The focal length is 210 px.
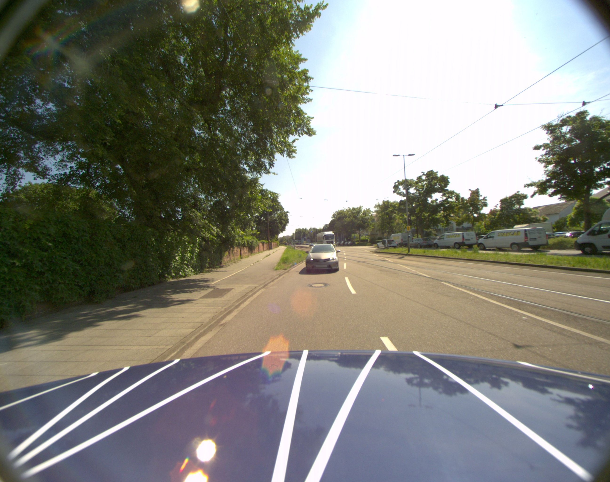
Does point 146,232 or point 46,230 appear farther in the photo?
point 146,232

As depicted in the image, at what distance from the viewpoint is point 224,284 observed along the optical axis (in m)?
8.59

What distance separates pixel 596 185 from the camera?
1567 cm

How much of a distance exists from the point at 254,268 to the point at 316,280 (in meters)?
5.92

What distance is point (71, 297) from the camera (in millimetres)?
5126

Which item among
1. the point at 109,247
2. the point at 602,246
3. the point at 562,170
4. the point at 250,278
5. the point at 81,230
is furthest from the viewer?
the point at 562,170

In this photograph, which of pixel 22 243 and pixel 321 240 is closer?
pixel 22 243

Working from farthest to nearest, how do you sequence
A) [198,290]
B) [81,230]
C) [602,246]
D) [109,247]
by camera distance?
[602,246], [198,290], [109,247], [81,230]

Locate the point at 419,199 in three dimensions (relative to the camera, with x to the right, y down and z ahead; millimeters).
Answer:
(17626, -6837, 33227)

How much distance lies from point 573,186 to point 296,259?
2091 centimetres

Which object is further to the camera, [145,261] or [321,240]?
[321,240]

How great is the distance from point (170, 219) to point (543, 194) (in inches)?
1086

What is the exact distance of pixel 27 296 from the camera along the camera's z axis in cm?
431

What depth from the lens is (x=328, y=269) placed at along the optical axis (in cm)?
1276

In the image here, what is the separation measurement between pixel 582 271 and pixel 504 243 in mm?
13502

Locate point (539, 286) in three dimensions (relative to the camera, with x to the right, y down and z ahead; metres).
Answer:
(7.16, 1.32, 6.58)

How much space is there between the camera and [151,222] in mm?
8442

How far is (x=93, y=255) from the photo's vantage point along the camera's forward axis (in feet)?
19.2

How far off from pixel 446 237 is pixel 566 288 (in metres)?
22.5

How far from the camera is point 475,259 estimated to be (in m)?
12.8

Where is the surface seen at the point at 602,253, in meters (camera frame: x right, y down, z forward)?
(19.48, 0.64, 14.10)

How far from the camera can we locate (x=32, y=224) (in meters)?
4.39

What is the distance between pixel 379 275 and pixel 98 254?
1017 cm
